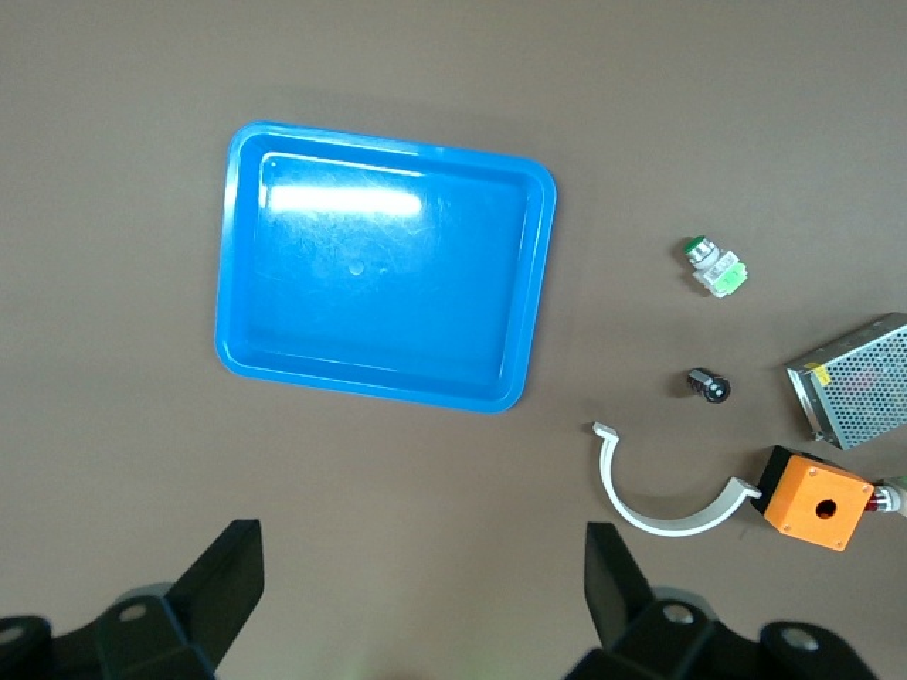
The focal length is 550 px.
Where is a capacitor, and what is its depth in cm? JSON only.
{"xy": [709, 384], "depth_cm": 55.7}
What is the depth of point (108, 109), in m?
0.570
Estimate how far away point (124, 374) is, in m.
0.619
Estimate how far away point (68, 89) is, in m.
0.567
